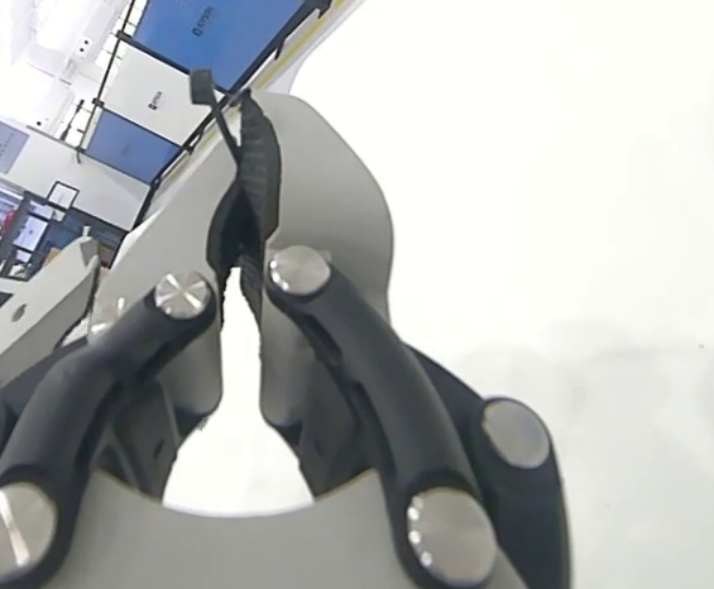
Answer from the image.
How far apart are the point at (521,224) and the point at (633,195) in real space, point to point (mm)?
53 mm
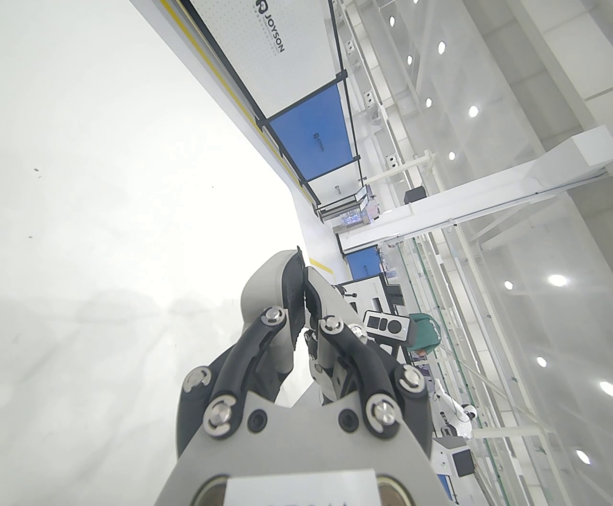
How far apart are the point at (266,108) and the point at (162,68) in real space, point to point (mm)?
2379 mm
